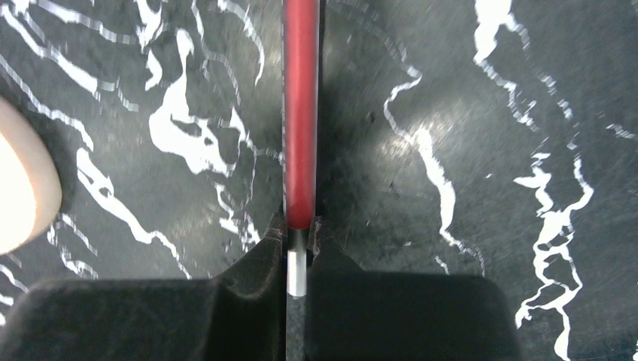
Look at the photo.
[INFO] which farther point [344, 47] vs point [376, 344]: point [344, 47]
[INFO] point [25, 62] depth estimate (cm): 13
[INFO] farther target (point [619, 304], point [4, 185]): point [619, 304]
[INFO] point [562, 244] ↔ point [619, 304] distance (cm): 5
[INFO] point [588, 260] z distance from camera (cm): 15
[INFO] distance camera to point [562, 244] (cm): 15
[INFO] Euclidean distance point [4, 185] to point [344, 47] (cm): 15
